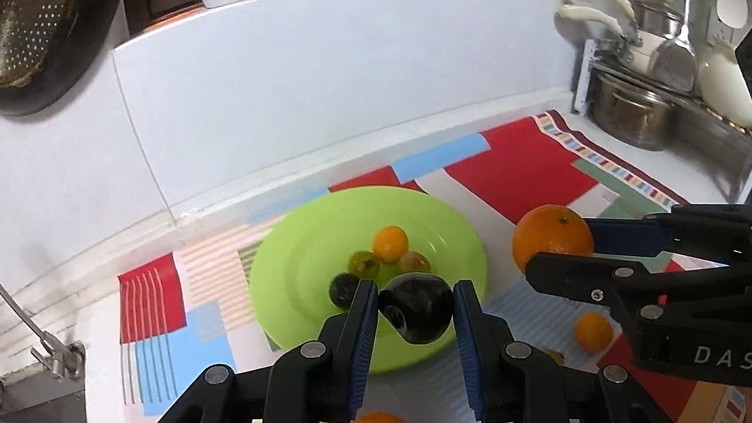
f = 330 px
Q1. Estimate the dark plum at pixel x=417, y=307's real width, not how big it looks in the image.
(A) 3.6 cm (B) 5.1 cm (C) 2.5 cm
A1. C

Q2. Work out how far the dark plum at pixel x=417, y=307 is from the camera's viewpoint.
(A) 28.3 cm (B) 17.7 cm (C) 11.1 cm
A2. C

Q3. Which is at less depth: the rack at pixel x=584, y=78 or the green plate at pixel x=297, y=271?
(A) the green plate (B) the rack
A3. A

